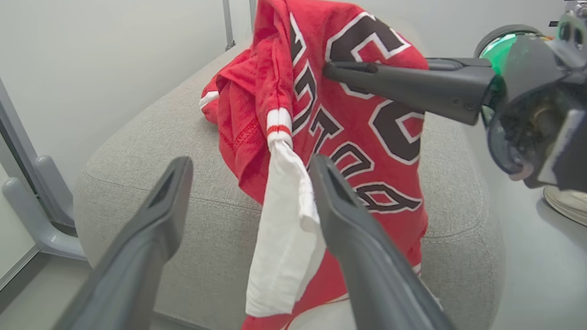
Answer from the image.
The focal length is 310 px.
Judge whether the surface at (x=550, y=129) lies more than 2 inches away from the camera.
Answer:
Yes.
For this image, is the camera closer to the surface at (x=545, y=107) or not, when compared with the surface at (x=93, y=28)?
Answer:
Yes.
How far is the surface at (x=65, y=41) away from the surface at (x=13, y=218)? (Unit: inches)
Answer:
Approx. 15.4 inches.
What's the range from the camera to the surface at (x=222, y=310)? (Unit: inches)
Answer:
Approx. 15.7 inches.
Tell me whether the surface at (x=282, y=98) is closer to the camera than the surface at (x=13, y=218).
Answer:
Yes.
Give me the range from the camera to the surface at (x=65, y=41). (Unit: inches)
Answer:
Approx. 24.0 inches.
